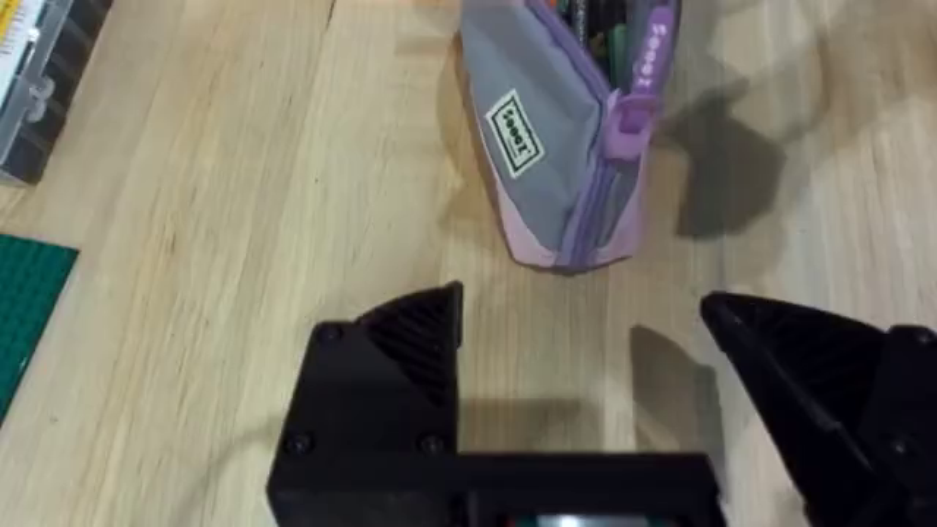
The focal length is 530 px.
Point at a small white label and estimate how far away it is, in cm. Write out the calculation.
Position in the image: (511, 131)
Edge pixels: (496, 141), (531, 125)
Size in the image = sqrt((531 - 496)**2 + (141 - 125)**2) = 38 px
Real size ~ 1.9 cm
Depth = focal length * real size / size in the image = 530 * 1.9 / 38 = 26.5 cm
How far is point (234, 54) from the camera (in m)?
0.328
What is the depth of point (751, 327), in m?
0.174
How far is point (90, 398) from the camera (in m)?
0.264
